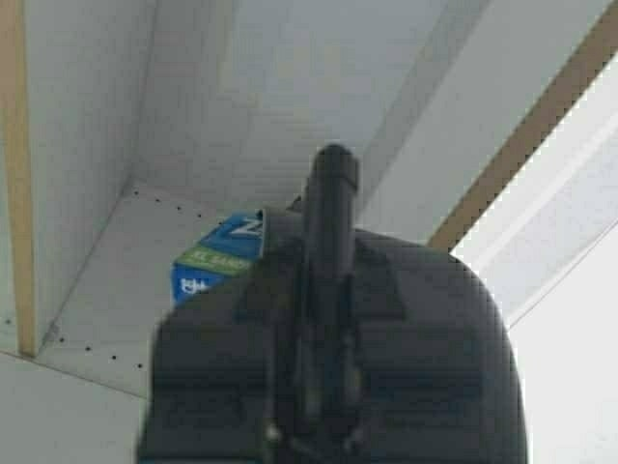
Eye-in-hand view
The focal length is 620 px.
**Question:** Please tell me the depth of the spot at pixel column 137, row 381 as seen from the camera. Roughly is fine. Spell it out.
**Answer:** sixty-nine centimetres

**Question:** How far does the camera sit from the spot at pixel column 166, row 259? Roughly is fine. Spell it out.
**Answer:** seventy-eight centimetres

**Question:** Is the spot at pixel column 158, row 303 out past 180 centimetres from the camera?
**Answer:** nope

